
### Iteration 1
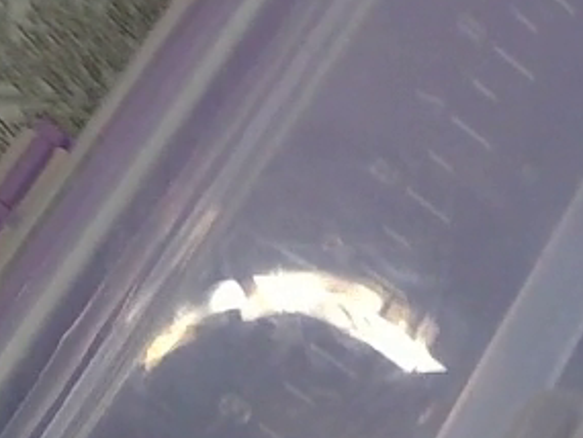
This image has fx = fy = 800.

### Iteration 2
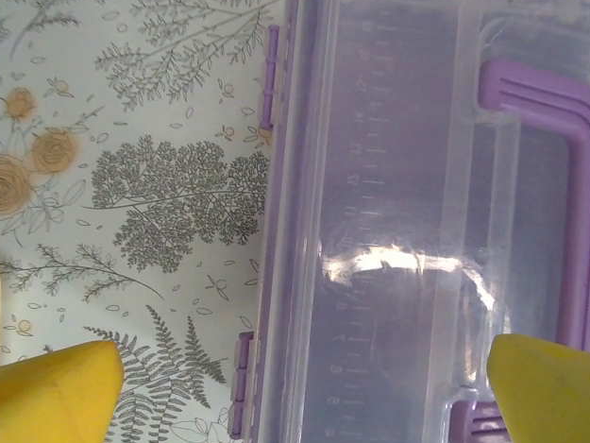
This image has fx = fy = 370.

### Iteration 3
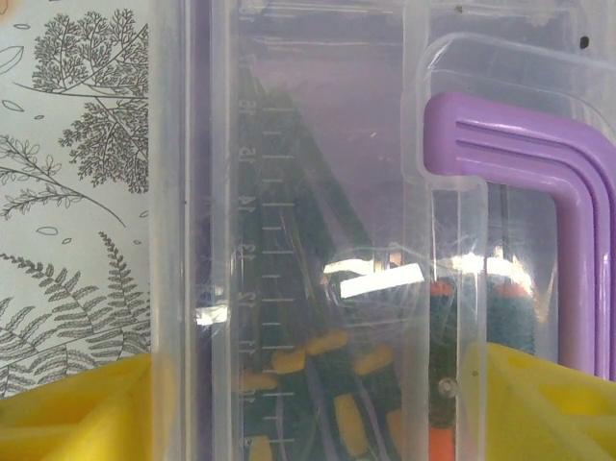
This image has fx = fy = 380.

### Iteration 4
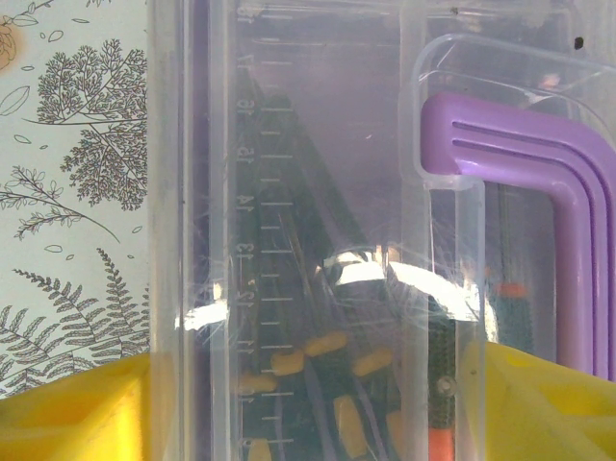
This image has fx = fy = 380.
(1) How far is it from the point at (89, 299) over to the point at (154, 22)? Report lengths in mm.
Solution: 152
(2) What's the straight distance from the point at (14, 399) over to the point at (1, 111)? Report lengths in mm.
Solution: 188
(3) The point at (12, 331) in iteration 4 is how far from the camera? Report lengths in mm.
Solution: 194
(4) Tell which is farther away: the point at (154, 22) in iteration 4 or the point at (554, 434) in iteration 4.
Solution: point at (154, 22) in iteration 4
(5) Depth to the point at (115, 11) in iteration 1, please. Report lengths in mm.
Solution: 204
